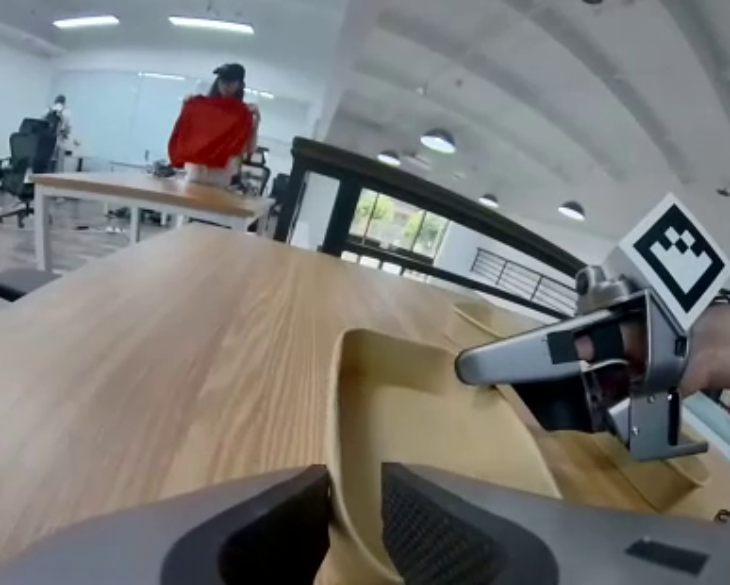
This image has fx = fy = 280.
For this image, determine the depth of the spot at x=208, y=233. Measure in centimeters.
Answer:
54.4 cm
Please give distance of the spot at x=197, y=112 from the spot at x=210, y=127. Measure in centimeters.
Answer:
13.0 cm
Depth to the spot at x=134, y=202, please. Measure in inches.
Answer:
34.8 in
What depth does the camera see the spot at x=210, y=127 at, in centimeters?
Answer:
147.8 cm
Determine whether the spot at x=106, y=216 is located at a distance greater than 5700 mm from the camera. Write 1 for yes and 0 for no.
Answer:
0
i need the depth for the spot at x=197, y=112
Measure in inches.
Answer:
56.2 in
